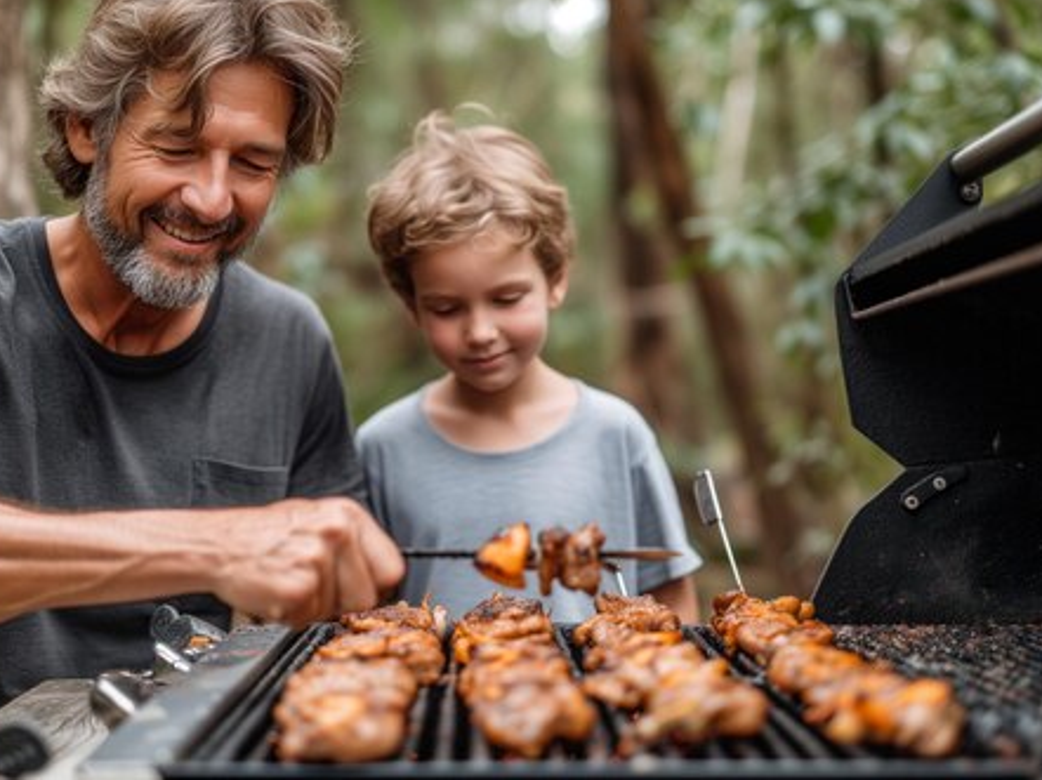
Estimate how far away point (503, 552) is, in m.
2.430
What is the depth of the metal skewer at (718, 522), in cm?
272.9
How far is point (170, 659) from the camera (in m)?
2.430
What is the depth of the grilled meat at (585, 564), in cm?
245.9
